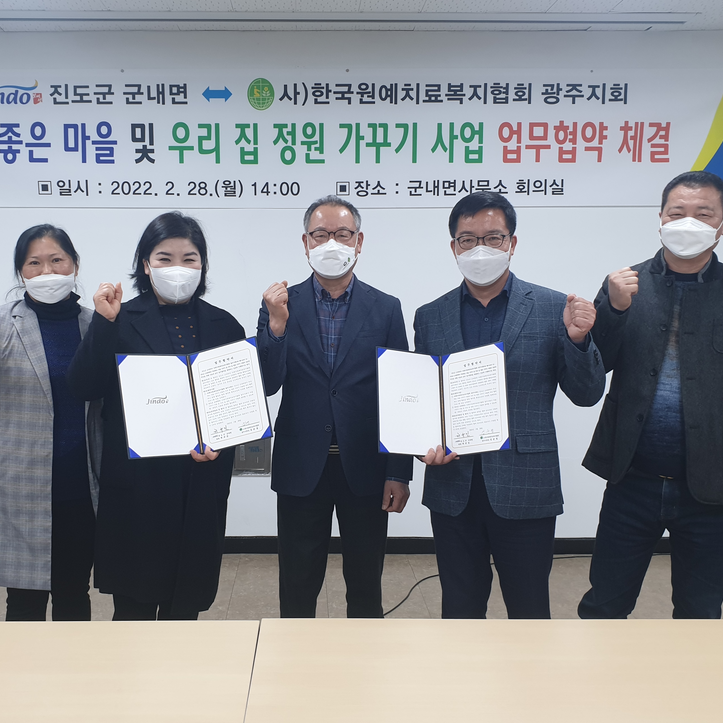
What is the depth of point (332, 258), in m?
2.502
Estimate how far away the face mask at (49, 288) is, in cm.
250.0
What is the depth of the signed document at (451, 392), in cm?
247.5
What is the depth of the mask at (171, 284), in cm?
246.0
